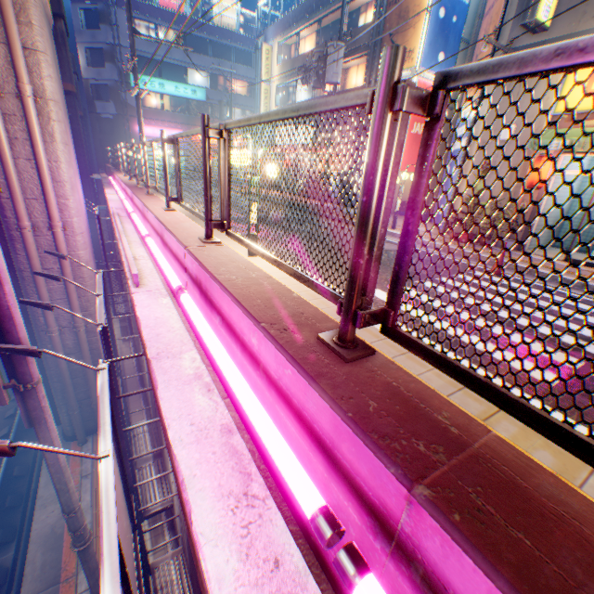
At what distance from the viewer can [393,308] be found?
1.50 meters

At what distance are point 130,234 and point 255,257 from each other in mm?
2905

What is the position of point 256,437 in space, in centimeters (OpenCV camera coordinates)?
(-28, 98, 207)

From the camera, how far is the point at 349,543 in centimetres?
94

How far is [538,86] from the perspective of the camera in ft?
28.4

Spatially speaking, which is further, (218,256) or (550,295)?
(218,256)

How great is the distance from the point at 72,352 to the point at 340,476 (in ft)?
30.4

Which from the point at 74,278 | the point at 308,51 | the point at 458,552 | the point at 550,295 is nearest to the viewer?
the point at 458,552

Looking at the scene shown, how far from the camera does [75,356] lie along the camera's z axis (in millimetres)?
8125

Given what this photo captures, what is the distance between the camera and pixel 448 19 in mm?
14320

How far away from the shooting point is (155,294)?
3.88m

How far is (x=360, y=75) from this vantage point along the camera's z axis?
61.7 ft

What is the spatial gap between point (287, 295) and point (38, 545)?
8.86m

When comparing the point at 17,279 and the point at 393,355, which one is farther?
the point at 17,279

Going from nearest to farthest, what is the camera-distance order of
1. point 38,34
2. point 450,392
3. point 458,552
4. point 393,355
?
point 458,552 → point 450,392 → point 393,355 → point 38,34

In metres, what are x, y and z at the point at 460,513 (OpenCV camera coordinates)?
(0.47, 0.62, 0.85)

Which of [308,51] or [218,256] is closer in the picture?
[218,256]

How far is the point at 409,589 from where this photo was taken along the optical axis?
0.97 m

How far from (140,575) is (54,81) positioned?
28.7ft

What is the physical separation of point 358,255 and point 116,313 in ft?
47.8

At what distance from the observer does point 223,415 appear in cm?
211

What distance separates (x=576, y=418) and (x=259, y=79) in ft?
107

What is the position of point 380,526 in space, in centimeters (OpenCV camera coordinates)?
(30, 82, 106)
